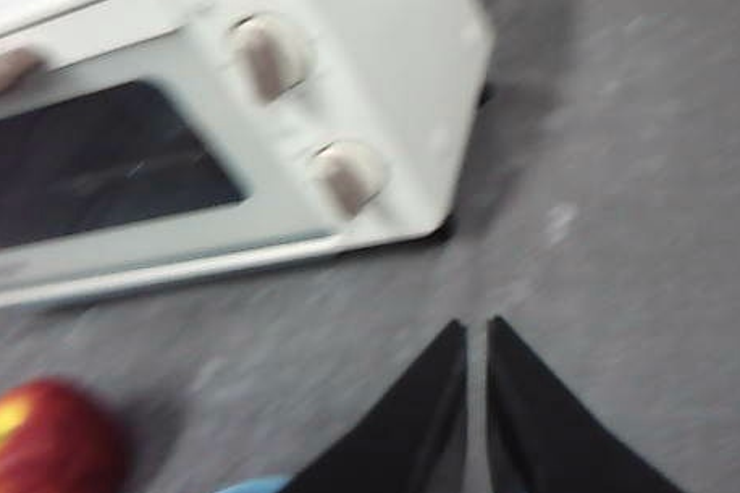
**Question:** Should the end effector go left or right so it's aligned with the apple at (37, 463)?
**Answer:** Left!

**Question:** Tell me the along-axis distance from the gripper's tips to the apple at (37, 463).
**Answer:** Approx. 15.7 centimetres.

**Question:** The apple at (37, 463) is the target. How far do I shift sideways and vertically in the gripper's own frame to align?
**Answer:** 19.9 centimetres left, 17.4 centimetres down.

